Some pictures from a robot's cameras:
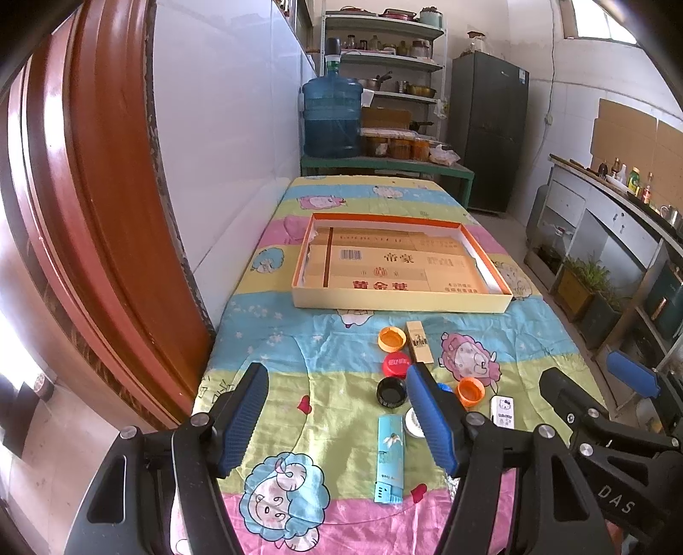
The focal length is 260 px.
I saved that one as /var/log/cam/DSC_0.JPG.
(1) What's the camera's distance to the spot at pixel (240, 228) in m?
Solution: 0.386 metres from the camera.
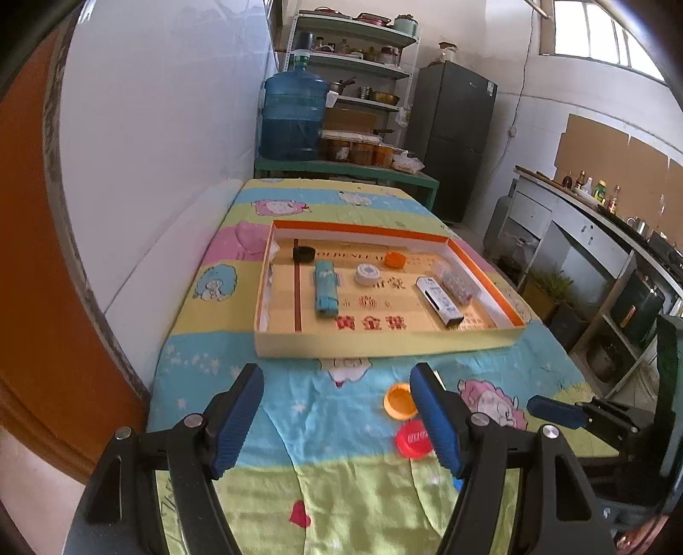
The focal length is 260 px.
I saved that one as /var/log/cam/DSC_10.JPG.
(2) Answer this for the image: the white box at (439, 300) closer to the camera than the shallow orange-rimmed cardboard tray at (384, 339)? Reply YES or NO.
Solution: NO
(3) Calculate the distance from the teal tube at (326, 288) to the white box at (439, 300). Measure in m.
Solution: Roughly 0.136 metres.
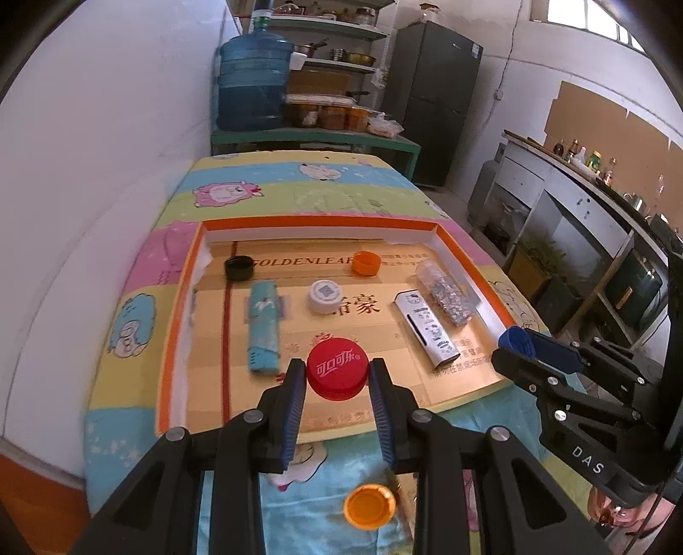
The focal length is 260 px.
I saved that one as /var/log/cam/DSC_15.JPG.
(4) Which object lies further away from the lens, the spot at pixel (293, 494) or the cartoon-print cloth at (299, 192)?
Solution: The cartoon-print cloth at (299, 192) sits farther back.
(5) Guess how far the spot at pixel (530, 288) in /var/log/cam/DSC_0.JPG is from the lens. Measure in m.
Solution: I'd say 0.372 metres.
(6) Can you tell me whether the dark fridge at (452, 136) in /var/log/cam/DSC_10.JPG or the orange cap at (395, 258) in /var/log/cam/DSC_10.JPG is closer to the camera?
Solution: The nearer one is the orange cap.
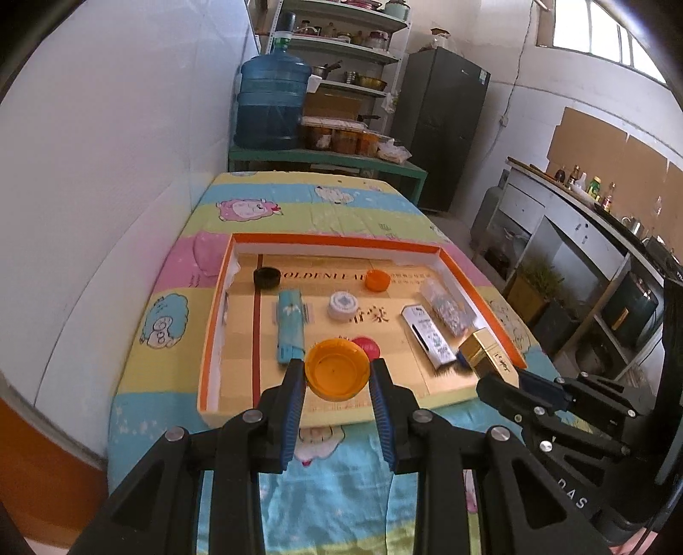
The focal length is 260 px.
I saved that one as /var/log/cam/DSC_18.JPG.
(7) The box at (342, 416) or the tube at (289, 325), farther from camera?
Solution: The tube is further away.
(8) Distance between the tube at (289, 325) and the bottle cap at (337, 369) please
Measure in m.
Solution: ~0.114 metres
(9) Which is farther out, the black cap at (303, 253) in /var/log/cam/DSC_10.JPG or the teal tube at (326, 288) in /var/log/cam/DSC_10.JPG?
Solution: Farther: the black cap
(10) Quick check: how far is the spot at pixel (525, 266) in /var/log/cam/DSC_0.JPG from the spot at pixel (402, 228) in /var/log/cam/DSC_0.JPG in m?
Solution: ~1.434 metres
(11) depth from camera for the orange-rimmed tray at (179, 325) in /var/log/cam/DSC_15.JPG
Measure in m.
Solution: 0.175 metres from the camera.
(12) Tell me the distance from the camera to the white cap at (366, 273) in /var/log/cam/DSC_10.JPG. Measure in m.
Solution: Depth: 0.313 metres.
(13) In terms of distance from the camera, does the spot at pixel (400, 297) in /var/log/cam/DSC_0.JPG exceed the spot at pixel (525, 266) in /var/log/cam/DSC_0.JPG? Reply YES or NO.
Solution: NO
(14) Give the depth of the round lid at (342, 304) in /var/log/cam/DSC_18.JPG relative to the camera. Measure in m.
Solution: Looks like 0.259 metres.
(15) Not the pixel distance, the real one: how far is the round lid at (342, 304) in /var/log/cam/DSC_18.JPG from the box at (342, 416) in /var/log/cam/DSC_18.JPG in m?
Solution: About 0.119 metres apart.
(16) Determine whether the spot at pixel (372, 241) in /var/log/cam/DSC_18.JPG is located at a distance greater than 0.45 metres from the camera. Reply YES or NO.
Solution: NO
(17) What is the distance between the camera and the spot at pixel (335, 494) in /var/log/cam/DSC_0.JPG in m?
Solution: Estimated at 0.166 metres.
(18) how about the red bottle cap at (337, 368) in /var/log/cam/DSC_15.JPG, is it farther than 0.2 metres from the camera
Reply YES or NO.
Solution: NO
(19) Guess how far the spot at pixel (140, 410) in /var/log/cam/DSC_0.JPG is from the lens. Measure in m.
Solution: 0.323 metres.
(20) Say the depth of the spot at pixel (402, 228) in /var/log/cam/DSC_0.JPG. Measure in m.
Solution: The depth is 0.488 metres.
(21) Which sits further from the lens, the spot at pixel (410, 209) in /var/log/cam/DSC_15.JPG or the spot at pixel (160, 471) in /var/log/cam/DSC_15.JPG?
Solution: The spot at pixel (410, 209) in /var/log/cam/DSC_15.JPG is farther.
